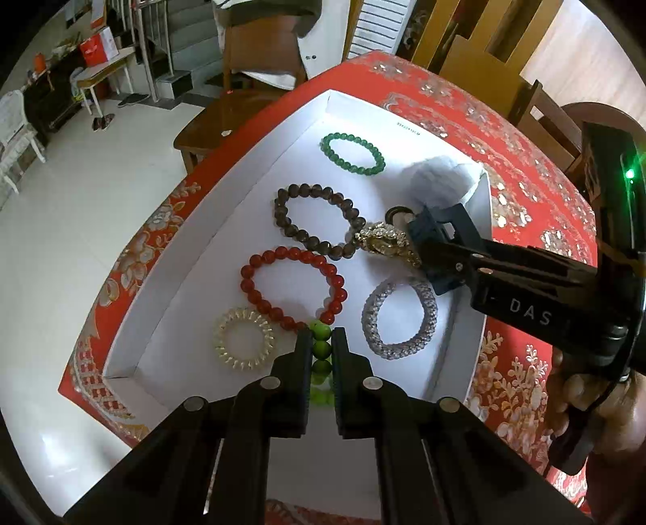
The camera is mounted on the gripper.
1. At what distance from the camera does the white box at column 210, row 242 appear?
17.0 cm
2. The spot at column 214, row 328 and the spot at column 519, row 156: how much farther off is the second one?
20.6 cm
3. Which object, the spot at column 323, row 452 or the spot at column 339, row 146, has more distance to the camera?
the spot at column 339, row 146
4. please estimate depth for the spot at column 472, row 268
11.6 cm
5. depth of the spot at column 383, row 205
20.8 cm
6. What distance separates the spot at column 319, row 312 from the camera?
16.3 cm
